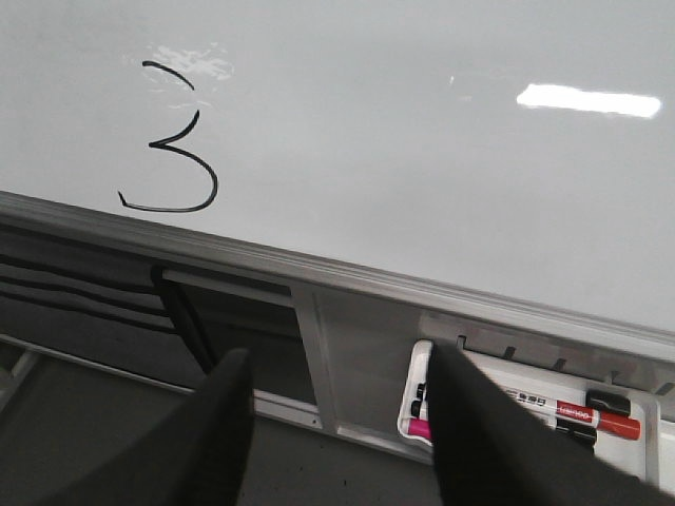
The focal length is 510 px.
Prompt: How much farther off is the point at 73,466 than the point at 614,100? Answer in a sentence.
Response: The point at 73,466 sits 0.850 meters further back.

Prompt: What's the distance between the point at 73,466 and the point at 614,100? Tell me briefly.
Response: Roughly 1.247 meters.

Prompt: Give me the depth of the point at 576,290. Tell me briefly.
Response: Maybe 0.309 meters.

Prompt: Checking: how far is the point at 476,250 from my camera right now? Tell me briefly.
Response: Looks like 0.318 meters.

